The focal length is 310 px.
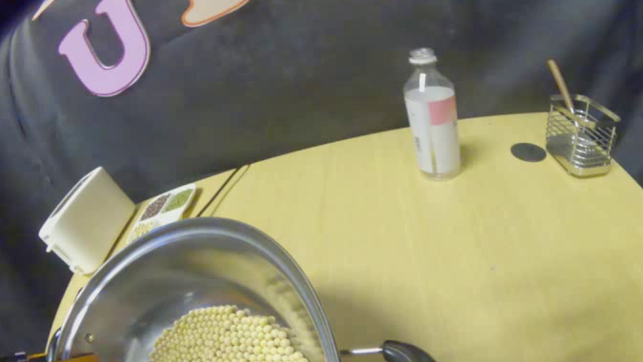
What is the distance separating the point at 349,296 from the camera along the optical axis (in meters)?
0.278

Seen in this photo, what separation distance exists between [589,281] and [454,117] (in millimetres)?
255

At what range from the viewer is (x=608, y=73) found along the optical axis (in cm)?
35.4

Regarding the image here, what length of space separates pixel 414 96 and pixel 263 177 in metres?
0.313

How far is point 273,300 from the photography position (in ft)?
0.608

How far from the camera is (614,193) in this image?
254 millimetres

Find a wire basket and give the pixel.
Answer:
(582, 136)

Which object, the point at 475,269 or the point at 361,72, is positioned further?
the point at 361,72

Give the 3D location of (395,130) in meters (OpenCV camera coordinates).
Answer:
(0.127, -0.105, 0.529)

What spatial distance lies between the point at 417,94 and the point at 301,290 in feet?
0.938

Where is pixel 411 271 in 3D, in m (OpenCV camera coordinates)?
(0.088, 0.101, 0.277)

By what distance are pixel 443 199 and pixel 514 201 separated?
0.290 feet

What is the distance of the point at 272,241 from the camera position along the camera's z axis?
0.154 m

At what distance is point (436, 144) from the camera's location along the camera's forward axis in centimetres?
35.0

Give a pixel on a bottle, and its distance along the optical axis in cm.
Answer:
[432,122], 33.3 cm

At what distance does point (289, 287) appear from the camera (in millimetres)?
148

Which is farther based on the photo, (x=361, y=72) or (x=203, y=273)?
(x=361, y=72)

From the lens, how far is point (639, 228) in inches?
7.92

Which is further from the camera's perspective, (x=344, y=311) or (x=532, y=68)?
(x=532, y=68)
